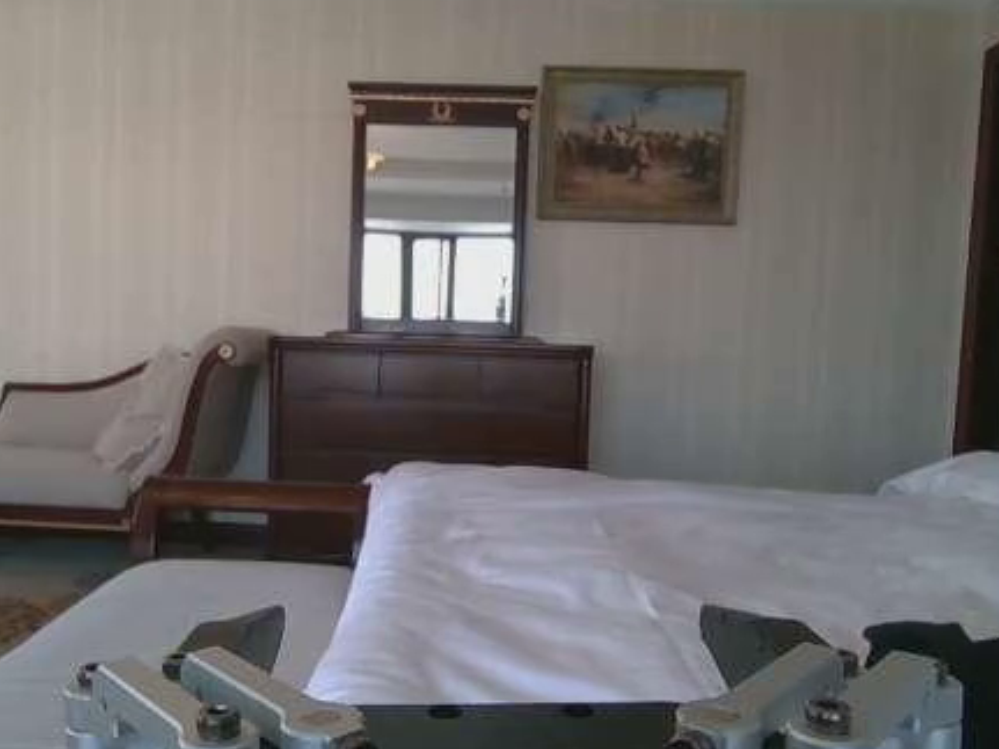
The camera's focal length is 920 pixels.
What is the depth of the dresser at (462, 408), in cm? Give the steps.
True span ≈ 110.9 cm
Edge pixels: (272, 408), (587, 408)
Span in pixels = 587 - 272 = 315 px
Distance = focal length × true span / span in pixels = 920 × 110.9 / 315 = 323.9 cm
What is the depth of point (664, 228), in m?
3.63
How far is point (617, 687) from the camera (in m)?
0.68
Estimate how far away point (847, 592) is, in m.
0.98
